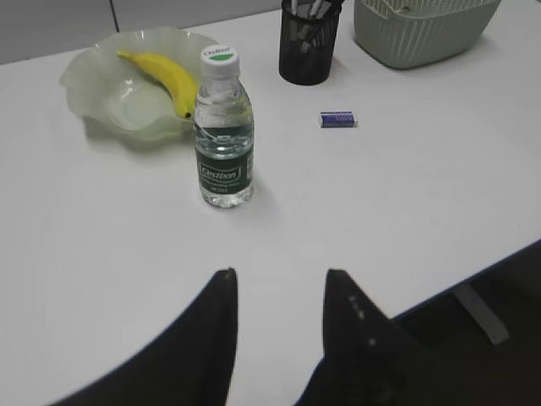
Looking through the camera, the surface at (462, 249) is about 0.424 metres away.
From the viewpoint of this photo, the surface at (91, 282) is 0.382 metres away.
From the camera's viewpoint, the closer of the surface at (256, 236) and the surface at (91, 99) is the surface at (256, 236).
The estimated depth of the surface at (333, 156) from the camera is 0.506 metres.
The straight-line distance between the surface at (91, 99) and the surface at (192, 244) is 0.242 metres.
